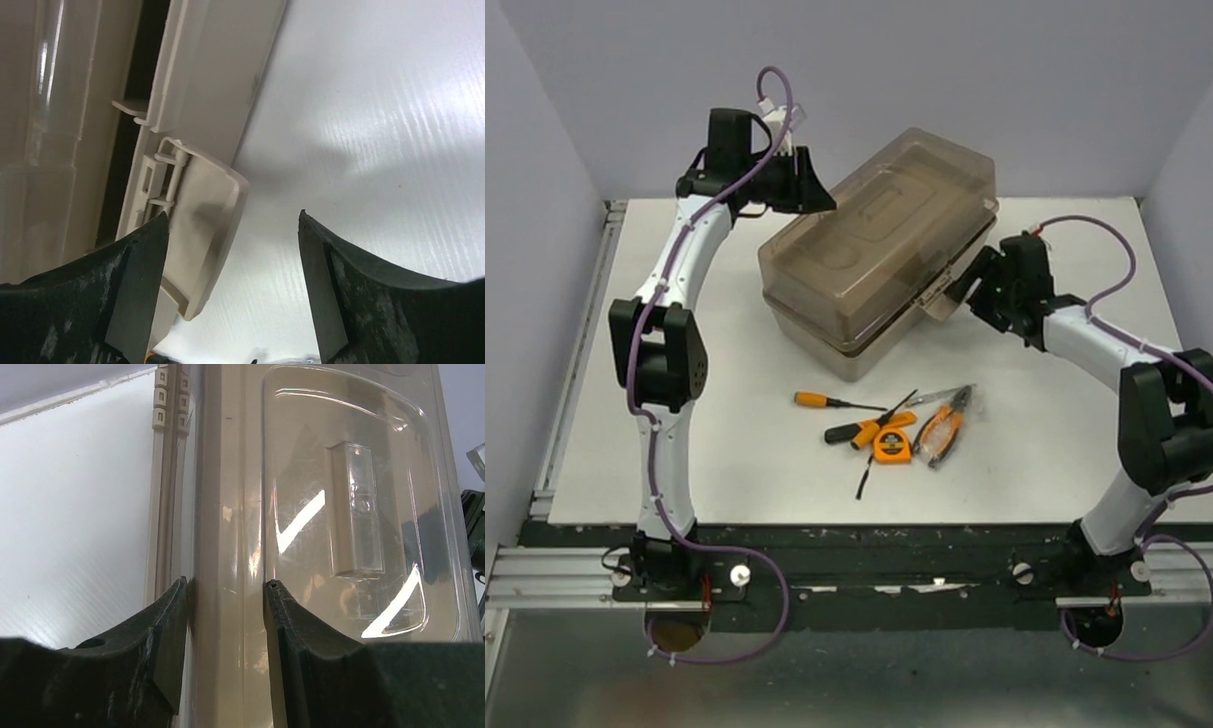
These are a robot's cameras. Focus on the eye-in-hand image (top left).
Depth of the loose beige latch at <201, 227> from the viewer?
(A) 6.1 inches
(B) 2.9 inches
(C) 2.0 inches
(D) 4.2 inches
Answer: A
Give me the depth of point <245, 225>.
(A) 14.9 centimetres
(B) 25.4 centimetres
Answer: B
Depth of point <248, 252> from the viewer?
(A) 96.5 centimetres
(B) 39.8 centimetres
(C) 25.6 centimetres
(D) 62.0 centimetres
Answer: C
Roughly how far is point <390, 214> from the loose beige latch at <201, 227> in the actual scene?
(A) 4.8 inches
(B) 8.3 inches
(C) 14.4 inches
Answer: A
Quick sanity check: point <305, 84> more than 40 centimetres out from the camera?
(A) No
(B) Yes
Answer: A
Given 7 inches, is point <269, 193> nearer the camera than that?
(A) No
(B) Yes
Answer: A
